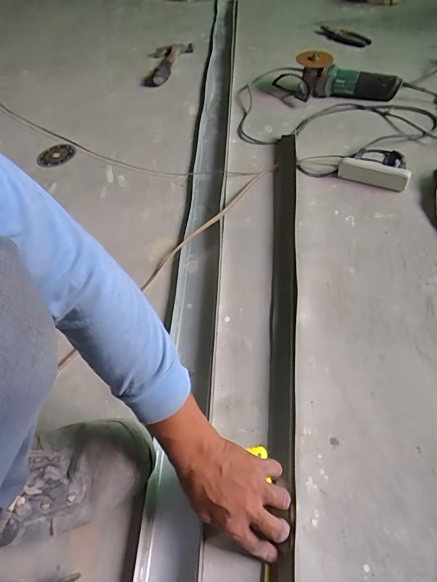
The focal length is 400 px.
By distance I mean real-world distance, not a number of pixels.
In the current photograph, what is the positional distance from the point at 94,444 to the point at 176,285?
32.7 centimetres

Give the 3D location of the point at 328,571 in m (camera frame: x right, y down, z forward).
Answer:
(0.126, 0.321, 0.453)

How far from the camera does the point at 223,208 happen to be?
2.786 ft

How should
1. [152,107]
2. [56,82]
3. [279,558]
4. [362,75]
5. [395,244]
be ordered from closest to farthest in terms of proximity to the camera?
1. [279,558]
2. [395,244]
3. [362,75]
4. [152,107]
5. [56,82]

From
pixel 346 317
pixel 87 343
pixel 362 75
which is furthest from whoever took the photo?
pixel 362 75

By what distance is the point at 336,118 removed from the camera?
1055 millimetres

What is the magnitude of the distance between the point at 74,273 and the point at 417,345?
526 mm

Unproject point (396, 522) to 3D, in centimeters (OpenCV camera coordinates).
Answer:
(21.5, 27.9, 47.8)

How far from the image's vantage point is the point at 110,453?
49.8 centimetres

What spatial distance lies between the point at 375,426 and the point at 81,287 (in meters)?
0.443

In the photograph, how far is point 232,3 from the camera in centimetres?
157.7

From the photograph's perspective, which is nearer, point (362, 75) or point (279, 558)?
point (279, 558)

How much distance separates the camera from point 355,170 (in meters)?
0.862

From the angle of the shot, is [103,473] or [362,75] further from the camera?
[362,75]

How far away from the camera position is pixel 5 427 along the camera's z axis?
218 mm

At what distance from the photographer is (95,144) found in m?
1.098

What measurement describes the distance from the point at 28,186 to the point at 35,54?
169.0cm

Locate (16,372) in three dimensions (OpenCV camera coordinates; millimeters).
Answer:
(-102, 41, 200)

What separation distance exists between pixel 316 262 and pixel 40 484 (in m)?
0.558

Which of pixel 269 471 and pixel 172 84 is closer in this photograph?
pixel 269 471

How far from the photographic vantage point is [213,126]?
1.096m

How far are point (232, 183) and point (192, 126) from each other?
27.6 cm

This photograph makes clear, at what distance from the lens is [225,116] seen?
1.109 metres
